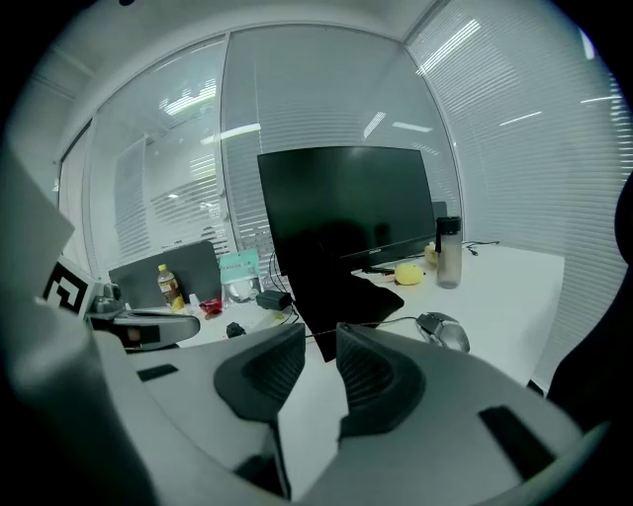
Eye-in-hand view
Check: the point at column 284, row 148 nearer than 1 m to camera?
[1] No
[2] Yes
[2]

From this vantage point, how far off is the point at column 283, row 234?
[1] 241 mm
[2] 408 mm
[2]

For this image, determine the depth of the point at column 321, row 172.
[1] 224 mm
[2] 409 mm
[2]

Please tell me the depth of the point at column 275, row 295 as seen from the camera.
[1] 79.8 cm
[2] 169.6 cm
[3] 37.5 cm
[3]

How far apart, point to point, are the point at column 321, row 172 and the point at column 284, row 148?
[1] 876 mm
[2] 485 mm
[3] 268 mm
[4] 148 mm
[3]

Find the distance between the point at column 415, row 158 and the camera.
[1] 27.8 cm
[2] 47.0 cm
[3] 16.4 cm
[2]

